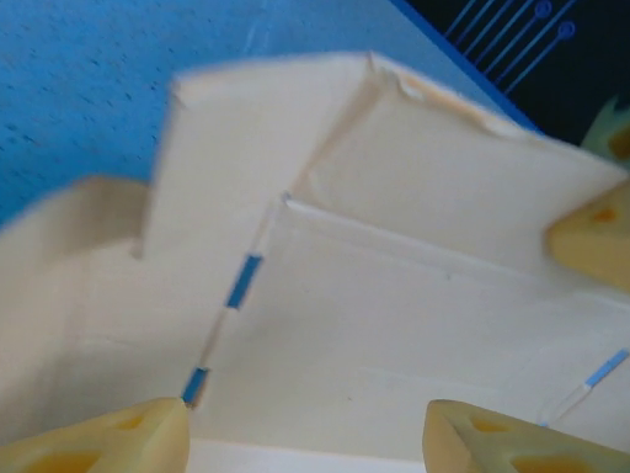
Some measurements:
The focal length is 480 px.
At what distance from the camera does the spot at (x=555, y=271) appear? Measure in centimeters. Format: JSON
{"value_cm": 14.1}
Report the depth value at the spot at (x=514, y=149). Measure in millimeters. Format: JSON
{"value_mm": 107}
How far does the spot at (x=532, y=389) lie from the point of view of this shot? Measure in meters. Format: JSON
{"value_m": 0.177}
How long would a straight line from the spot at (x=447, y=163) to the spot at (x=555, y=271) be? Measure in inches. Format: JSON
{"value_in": 2.4}
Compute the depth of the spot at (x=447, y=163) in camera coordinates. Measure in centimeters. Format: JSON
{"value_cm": 10.7}
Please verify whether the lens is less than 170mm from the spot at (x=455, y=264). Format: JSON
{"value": true}
